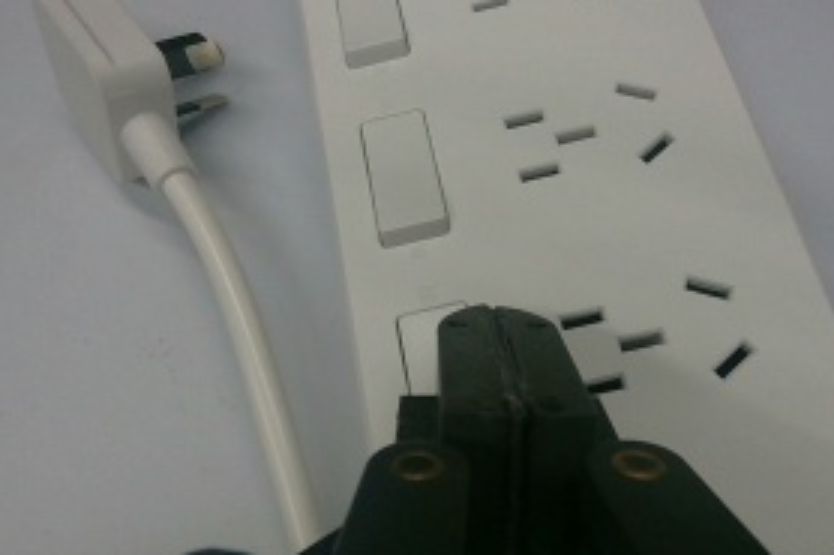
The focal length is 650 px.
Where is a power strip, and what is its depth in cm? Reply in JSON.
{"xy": [553, 181], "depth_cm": 12.7}
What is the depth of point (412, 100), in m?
0.138
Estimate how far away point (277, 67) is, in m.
0.176
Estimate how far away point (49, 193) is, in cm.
17.2
